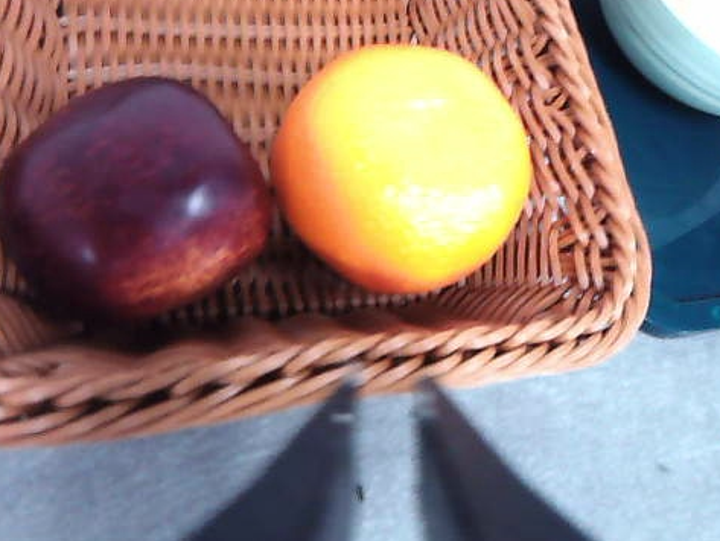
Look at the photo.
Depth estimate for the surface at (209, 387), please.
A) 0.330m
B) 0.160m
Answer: B)
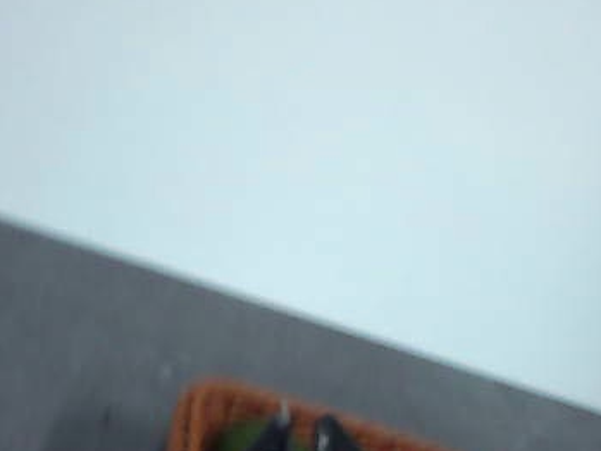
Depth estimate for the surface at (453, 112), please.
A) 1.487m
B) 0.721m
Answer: B)
